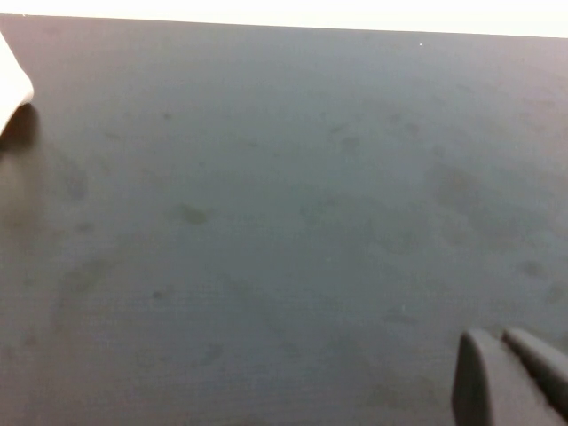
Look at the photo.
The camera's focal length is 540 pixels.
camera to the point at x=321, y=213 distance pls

354 millimeters

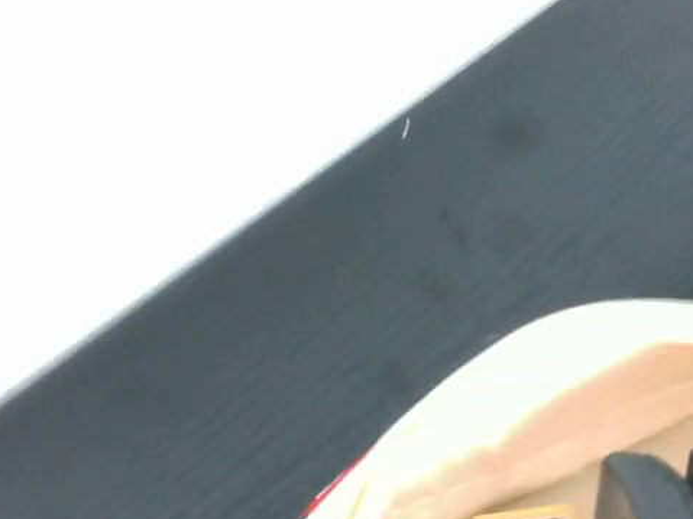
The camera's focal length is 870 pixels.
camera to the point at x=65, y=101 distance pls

287 millimeters

